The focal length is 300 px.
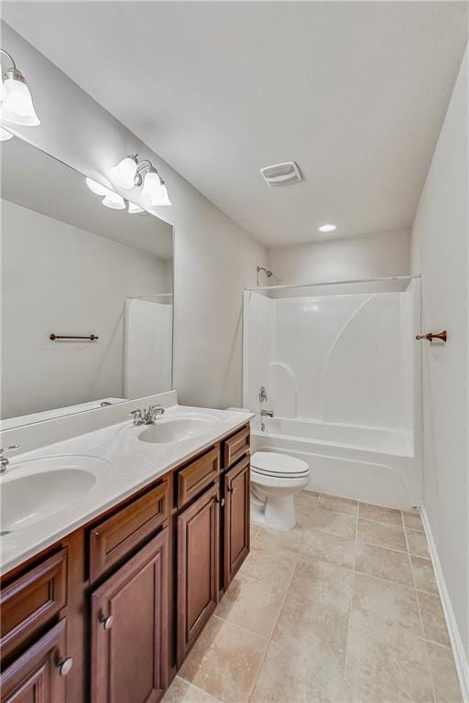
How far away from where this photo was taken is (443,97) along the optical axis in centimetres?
143

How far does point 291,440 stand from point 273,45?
8.36 feet

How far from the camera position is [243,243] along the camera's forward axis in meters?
3.10

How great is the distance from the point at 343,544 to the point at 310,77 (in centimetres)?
256

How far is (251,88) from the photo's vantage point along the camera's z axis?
55.1 inches

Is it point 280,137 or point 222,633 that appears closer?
point 222,633

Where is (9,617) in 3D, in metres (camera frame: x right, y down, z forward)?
(-0.43, 0.51, 0.58)

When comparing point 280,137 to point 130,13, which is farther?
point 280,137

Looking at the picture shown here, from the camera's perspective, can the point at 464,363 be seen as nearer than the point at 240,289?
Yes

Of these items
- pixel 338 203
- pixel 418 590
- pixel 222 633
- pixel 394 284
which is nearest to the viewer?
pixel 222 633

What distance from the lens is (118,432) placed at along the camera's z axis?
1399 mm

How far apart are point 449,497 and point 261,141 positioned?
213 cm

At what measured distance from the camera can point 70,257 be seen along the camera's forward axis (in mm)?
1320

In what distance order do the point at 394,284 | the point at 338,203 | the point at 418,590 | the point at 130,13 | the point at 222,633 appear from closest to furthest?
1. the point at 130,13
2. the point at 222,633
3. the point at 418,590
4. the point at 338,203
5. the point at 394,284

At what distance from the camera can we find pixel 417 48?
1.21m

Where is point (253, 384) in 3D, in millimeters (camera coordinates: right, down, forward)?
(193, 344, 3111)

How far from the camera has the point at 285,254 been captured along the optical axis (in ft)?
12.2

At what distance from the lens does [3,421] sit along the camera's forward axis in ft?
3.59

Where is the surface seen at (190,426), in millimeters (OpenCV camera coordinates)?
(-248, 416, 1687)

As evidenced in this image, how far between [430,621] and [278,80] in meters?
2.57

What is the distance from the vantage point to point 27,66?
1.18m

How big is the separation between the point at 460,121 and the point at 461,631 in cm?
207

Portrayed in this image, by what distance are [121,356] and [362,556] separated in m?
1.86
